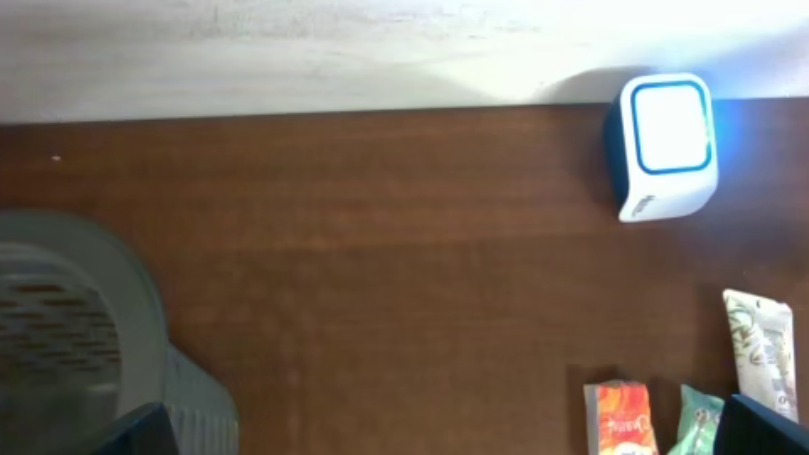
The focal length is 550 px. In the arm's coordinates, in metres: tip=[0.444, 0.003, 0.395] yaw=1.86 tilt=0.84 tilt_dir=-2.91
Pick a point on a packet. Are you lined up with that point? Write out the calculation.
Packet: at (622, 447)
Going straight down, the gripper lands at: (418, 448)
Gap right in the image: about 0.172 m
Gap up in the image: about 0.002 m
Image right, in the arm's axes = (cos(yaw), sin(yaw)) = (cos(1.86), sin(1.86)) = (-0.285, 0.958)
Image up, in the arm's axes = (-sin(yaw), cos(yaw)) = (-0.958, -0.285)
Move = gap right * image right + gap up * image up = 0.172 * (-0.285, 0.958) + 0.002 * (-0.958, -0.285) = (-0.051, 0.164) m
New position = tip + move = (0.444, 0.003) + (-0.051, 0.164) = (0.393, 0.167) m
Distance to move = sqrt((-0.051)^2 + 0.164^2) = 0.172 m
Lined up (within 0.02 m)? 0.172 >= 0.02, so no
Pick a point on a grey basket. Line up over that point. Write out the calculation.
Grey basket: at (41, 353)
Going straight down, the gripper lands at: (418, 448)
Gap right in the image: about -0.275 m
Gap up in the image: about 0.060 m
Image right, in the arm's axes = (cos(yaw), sin(yaw)) = (cos(1.86), sin(1.86)) = (-0.285, 0.958)
Image up, in the arm's axes = (-sin(yaw), cos(yaw)) = (-0.958, -0.285)
Move = gap right * image right + gap up * image up = -0.275 * (-0.285, 0.958) + 0.060 * (-0.958, -0.285) = (0.021, -0.281) m
New position = tip + move = (0.444, 0.003) + (0.021, -0.281) = (0.465, -0.278) m
Distance to move = sqrt(0.021^2 + (-0.281)^2) = 0.282 m
Lined up before the move (within 0.02 m)? 0.282 >= 0.02, so no
